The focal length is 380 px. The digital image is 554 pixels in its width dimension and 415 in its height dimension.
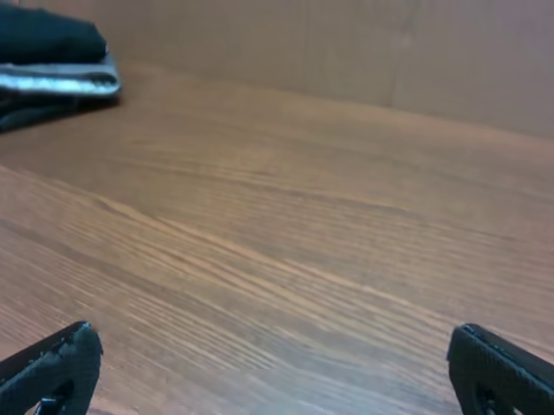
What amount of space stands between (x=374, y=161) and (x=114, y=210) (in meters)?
0.312

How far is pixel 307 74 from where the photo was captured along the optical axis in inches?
24.60

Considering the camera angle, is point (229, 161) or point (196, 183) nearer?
point (196, 183)

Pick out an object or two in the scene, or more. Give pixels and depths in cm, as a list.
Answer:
- wall [428,58]: 53.8 cm

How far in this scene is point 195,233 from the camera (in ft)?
1.211

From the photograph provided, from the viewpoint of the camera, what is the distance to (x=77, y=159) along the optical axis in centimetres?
47.2

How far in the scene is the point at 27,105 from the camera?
531mm

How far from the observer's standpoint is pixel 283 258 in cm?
34.4

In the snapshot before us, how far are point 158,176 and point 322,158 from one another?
20.4cm

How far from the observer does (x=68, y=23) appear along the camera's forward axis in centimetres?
56.6

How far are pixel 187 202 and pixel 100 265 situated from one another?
0.111 metres

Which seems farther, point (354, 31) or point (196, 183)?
point (354, 31)

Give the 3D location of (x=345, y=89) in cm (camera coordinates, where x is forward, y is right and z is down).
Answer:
(61.4, 11.3, -19.4)

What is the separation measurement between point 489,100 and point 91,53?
592 millimetres

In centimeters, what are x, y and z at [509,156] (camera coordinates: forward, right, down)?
(49.0, 30.5, -6.7)

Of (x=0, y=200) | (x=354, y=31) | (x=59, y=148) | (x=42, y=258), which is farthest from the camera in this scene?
(x=354, y=31)

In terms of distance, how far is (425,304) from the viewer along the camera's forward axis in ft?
1.002

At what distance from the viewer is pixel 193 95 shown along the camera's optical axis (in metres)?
0.634
